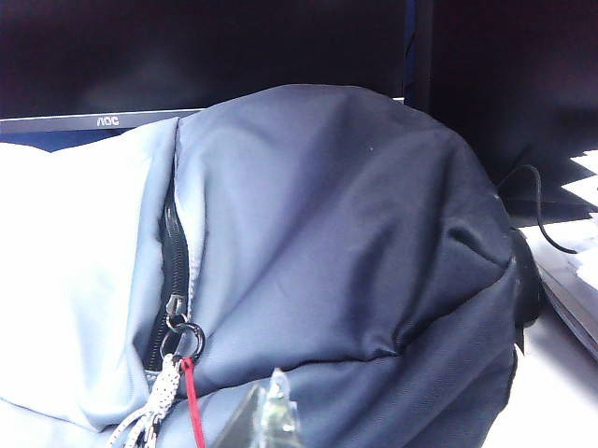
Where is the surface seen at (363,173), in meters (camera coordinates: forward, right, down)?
(0.255, 0.035, -0.030)

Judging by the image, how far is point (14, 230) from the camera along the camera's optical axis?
33.2 centimetres

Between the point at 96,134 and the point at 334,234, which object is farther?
the point at 96,134

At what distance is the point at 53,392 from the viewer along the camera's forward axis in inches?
8.88

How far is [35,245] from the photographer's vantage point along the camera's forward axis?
1.044 ft

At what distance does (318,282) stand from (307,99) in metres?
0.170

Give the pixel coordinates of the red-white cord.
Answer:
(174, 397)

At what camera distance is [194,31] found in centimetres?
42.4

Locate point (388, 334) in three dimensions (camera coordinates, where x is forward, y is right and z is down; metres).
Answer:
(0.209, 0.041, 0.055)

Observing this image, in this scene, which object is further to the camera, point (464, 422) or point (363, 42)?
point (363, 42)

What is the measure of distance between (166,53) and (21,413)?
0.345m

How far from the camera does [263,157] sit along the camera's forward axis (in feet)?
0.997

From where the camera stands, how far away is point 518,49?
0.406 metres

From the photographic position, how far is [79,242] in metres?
0.315

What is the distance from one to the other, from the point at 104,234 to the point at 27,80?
260 mm

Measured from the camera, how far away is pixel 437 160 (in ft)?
0.821

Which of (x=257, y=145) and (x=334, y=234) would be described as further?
(x=257, y=145)

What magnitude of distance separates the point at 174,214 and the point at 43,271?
103 millimetres
